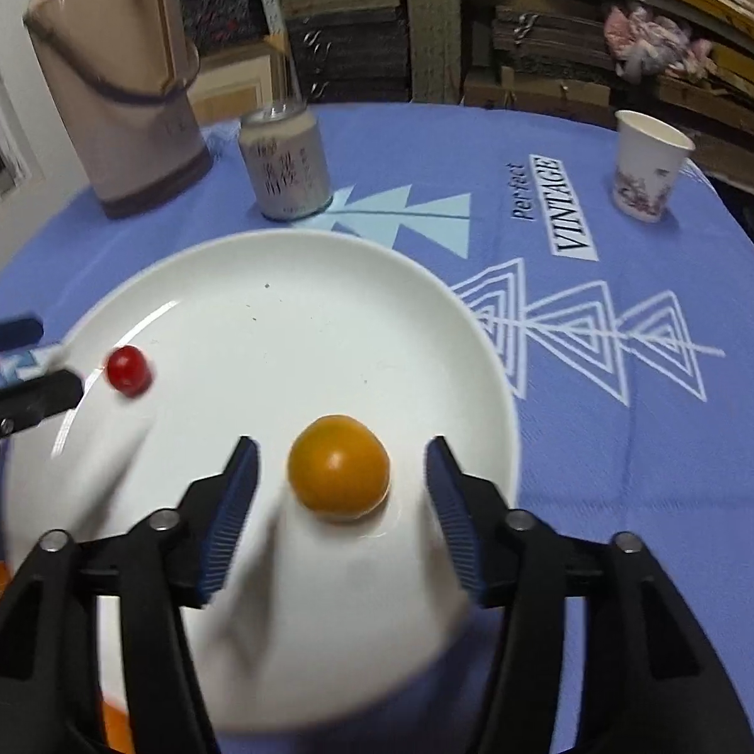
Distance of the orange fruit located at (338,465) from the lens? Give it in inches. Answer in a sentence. The orange fruit located at (338,465) lies at roughly 5.0 inches from the camera.
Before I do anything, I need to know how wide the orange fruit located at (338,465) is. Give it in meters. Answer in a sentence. The orange fruit located at (338,465) is approximately 0.035 meters in width.
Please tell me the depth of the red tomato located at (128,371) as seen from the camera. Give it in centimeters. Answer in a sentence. The red tomato located at (128,371) sits 18.9 centimeters from the camera.
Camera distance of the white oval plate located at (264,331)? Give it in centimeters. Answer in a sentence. The range from the camera to the white oval plate located at (264,331) is 21.6 centimeters.
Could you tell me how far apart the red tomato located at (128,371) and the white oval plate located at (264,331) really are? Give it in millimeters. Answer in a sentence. In the real scene, the red tomato located at (128,371) and the white oval plate located at (264,331) are separated by 81 millimeters, point to point.
